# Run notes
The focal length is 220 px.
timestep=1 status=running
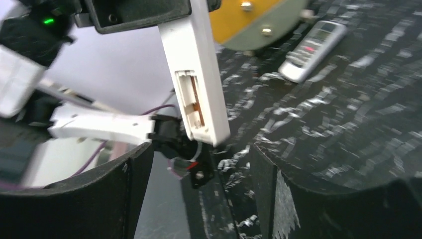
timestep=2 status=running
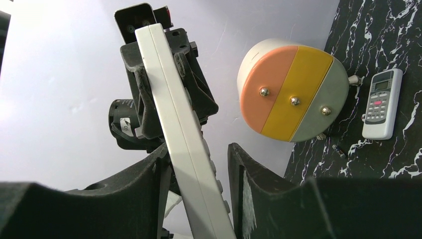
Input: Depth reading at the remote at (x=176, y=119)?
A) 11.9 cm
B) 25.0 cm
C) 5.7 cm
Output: A
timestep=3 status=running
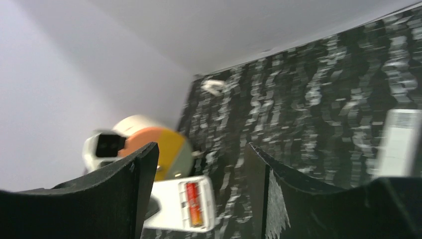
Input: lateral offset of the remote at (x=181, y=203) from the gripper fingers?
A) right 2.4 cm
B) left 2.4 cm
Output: B
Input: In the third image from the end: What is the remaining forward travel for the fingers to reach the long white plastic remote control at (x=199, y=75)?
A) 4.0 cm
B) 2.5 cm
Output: A
